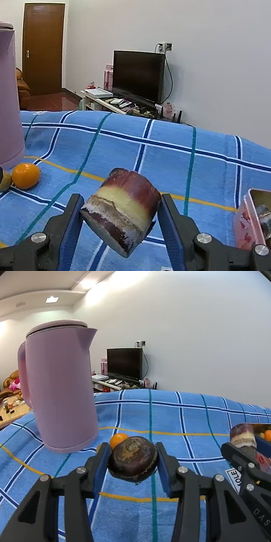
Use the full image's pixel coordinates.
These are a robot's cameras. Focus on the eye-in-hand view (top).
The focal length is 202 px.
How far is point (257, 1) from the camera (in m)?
0.818
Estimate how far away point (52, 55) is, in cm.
388.7
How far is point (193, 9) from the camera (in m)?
1.270
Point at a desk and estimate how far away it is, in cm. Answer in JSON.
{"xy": [216, 164], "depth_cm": 28.0}
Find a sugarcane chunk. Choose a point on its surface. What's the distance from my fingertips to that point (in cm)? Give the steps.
Where the fingertips would meet: pixel (121, 202), depth ≈ 12.9 cm
Sugarcane chunk: pixel (122, 213), depth ≈ 9.2 cm
Ahead = object depth − fingertip depth = 9.2 − 12.9 = -3.7 cm
Right of the fingertips ≈ 0.0 cm
Down from the fingertips ≈ -0.5 cm
Straight-line distance = √(ahead² + right² + down²) = √((-3.7)² + 0.0² + (-0.5)²) = 3.7 cm
